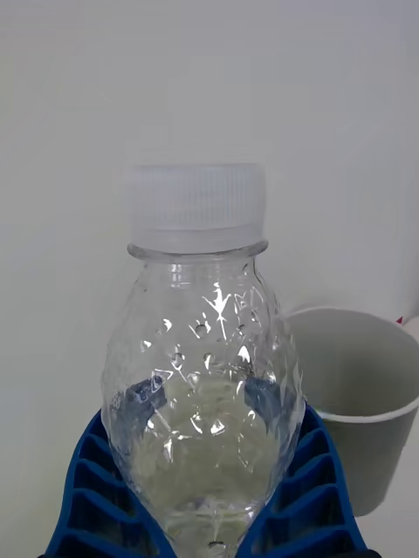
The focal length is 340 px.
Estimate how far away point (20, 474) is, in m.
0.321
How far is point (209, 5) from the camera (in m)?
0.319
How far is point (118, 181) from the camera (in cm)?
31.3
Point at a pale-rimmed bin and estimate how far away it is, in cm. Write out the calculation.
Location: (359, 384)
Opposite edges: (348, 310), (388, 488)
Apparent span = √((388 - 348)² + (488 - 310)²) = 182 px
True span ≈ 24.8 cm
Distance from the camera = focal length · true span / apparent span = 340 · 24.8 / 182 = 46.3 cm
